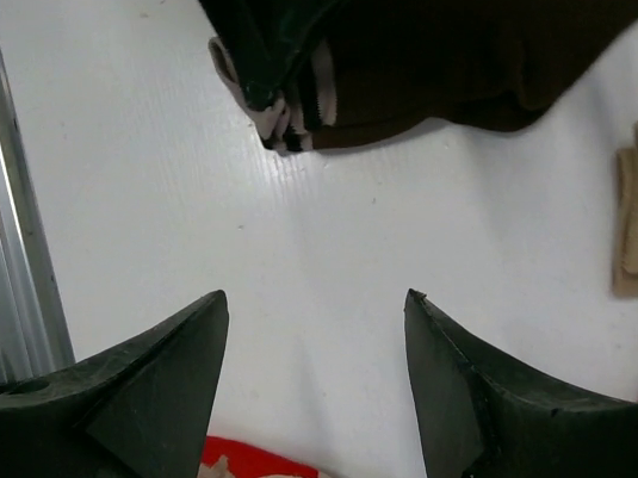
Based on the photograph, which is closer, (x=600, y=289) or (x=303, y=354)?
(x=600, y=289)

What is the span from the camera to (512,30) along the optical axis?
236mm

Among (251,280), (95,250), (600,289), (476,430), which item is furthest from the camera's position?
(95,250)

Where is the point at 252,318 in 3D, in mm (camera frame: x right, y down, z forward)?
(-39, 47, 277)

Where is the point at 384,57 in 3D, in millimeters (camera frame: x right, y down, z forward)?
(35, -97, 250)

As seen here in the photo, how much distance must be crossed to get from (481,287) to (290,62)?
0.150 m

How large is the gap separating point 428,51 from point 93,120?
210mm

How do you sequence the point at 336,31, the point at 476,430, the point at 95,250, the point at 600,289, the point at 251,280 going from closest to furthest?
the point at 476,430
the point at 600,289
the point at 336,31
the point at 251,280
the point at 95,250

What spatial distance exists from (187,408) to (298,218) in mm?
168

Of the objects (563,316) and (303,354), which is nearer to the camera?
(563,316)

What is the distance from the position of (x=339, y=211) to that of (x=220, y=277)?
3.23 inches

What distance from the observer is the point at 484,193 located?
0.244m

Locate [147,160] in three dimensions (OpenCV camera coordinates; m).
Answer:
(-0.106, -0.049, 0.293)

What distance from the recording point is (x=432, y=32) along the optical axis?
0.799 ft

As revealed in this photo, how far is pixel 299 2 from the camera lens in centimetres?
20.5

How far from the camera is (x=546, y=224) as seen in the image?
0.777ft

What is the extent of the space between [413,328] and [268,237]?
0.155m

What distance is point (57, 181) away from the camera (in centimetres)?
30.9

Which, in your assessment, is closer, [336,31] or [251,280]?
[336,31]

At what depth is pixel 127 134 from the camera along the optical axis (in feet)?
0.972

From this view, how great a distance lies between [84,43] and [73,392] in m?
0.297

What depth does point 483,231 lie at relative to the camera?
24.5cm

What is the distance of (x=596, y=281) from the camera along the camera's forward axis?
0.231 metres
